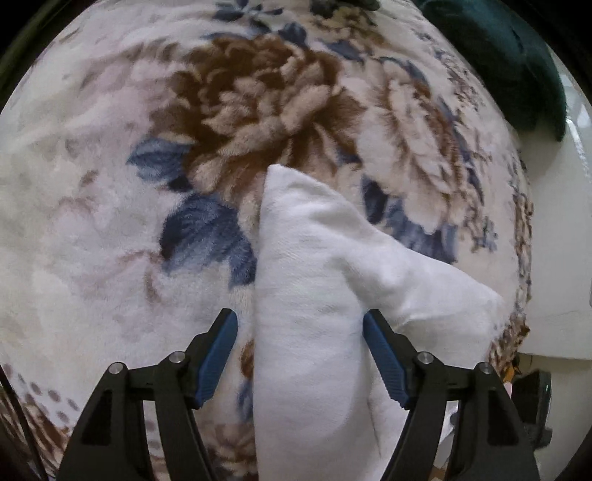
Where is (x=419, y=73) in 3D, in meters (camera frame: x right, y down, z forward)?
(0.150, -0.220, 0.189)

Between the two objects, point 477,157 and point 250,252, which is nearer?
point 250,252

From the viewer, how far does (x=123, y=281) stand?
0.272ft

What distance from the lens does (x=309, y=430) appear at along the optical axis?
91mm

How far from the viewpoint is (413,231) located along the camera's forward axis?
161mm

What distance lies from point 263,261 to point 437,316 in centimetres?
11.0

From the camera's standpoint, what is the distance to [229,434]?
0.103 m

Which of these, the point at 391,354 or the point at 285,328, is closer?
the point at 391,354

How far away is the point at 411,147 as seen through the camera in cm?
16.3

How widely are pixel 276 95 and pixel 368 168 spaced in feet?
0.259

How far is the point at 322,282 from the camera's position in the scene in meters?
0.105

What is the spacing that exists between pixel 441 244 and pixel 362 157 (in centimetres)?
11.0

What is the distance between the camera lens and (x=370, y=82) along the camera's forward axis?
150mm

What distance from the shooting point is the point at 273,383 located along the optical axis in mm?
97

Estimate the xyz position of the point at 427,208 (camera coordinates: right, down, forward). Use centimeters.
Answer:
(10.9, -3.5, 16.9)

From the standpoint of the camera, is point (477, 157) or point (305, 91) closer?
point (305, 91)

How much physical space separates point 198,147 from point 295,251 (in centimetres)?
7.4

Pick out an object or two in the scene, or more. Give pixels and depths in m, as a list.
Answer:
- white pants (310,296): 0.104 m
- floral blanket (110,184): 0.082 m
